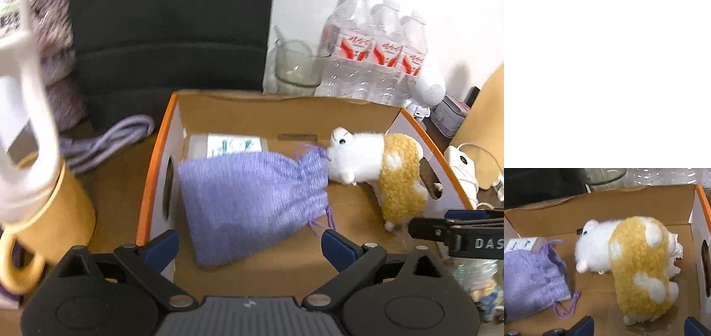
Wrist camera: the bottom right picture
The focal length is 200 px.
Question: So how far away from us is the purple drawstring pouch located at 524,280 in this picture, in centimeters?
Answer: around 24.3 centimeters

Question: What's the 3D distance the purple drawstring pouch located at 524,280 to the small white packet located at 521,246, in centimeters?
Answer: around 6.4 centimeters

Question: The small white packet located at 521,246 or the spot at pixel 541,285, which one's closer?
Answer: the spot at pixel 541,285

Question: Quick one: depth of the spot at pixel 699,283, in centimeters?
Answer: around 21.0 centimeters

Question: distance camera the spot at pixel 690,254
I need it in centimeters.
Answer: around 24.4 centimeters

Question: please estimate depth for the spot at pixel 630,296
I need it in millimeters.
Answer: around 177 millimeters

